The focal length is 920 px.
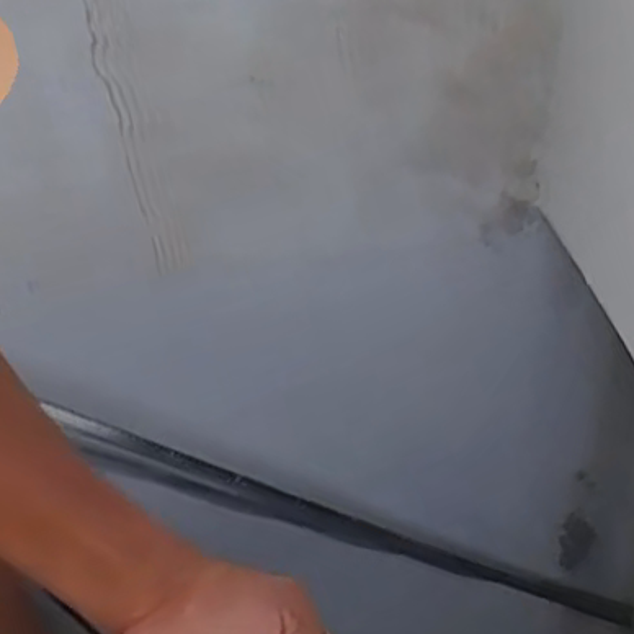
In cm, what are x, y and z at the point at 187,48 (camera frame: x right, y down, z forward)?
(-19.3, -42.0, 151.1)

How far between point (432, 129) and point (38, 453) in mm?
1256

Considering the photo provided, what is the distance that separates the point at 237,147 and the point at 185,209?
178mm

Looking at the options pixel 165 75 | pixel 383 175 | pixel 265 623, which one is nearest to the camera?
pixel 265 623

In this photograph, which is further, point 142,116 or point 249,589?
point 142,116

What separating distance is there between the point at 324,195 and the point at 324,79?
0.325 metres

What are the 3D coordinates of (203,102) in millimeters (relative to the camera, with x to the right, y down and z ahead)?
(-173, -345, 1548)

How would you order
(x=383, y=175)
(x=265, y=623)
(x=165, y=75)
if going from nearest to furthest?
(x=265, y=623) → (x=165, y=75) → (x=383, y=175)

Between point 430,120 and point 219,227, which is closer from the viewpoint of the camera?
point 430,120

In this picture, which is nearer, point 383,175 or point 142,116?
point 142,116

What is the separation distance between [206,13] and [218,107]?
147 millimetres

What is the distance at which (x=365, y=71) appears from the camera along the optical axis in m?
1.493

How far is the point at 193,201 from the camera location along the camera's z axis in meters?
1.743

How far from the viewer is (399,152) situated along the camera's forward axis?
5.554 feet

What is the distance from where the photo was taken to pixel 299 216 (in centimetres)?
186.0

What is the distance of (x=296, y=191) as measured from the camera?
1781 millimetres

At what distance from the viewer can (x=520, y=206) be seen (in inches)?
67.81

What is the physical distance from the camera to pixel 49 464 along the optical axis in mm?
481

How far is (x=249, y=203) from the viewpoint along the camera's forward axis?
1780mm

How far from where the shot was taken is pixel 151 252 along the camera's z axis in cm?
178.9

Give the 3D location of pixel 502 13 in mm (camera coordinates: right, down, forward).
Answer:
(294, -479, 1430)

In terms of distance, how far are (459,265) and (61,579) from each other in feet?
5.543

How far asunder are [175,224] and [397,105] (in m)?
0.487
